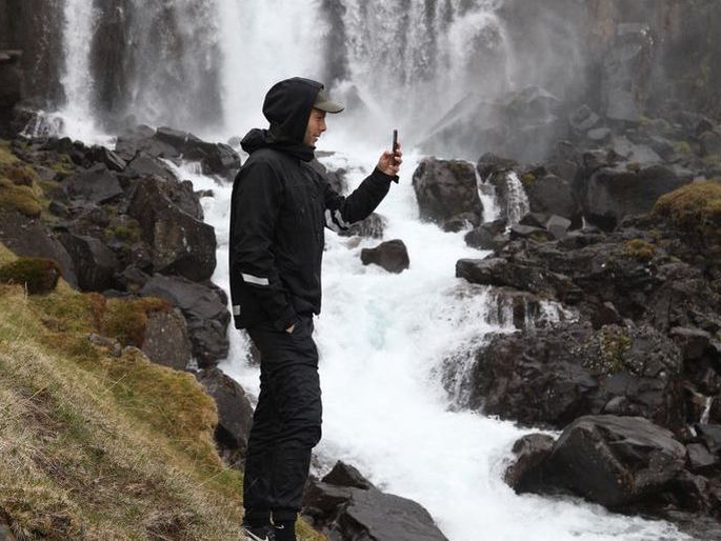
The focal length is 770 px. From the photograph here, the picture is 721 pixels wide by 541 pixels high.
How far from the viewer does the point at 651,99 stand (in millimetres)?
45321

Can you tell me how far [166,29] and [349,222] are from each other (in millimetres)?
34866

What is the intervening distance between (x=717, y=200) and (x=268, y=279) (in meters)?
20.7

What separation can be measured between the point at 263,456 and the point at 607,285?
55.1 ft

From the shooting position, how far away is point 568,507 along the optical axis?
12.0m

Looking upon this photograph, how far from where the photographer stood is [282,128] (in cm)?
492

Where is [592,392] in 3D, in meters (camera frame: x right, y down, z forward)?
(4.62, 2.43, 15.30)

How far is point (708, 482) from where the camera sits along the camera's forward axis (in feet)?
42.6

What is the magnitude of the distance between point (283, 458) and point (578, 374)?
1216 cm

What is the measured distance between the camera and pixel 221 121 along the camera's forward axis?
3935cm

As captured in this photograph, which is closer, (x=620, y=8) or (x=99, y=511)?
(x=99, y=511)

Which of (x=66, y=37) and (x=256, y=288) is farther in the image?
(x=66, y=37)

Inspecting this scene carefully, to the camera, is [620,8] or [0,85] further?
[620,8]

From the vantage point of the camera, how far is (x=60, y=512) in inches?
131

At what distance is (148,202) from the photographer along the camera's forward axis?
59.2ft

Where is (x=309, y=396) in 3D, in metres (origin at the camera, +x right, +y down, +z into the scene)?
(-0.31, 0.76, 4.66)

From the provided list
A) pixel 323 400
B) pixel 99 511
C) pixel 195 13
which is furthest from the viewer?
pixel 195 13

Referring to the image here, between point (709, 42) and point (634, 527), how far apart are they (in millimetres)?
41585

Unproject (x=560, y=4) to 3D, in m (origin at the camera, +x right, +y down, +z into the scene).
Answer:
(11.99, -15.93, 45.96)

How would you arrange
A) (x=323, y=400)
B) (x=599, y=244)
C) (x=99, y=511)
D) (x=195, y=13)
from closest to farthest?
1. (x=99, y=511)
2. (x=323, y=400)
3. (x=599, y=244)
4. (x=195, y=13)

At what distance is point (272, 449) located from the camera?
4.69m

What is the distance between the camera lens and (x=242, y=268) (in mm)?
4560

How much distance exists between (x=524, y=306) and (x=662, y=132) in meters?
24.6
